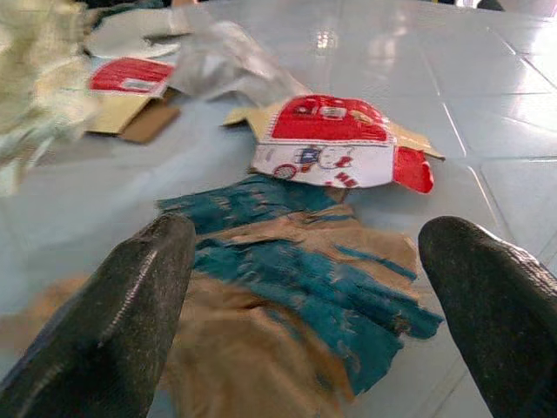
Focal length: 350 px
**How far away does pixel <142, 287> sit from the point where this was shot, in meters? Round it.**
Roughly 0.07 m

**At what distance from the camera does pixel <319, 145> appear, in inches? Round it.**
Roughly 9 in

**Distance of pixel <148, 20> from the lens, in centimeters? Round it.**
Roughly 50 cm

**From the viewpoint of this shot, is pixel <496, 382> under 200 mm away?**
Yes

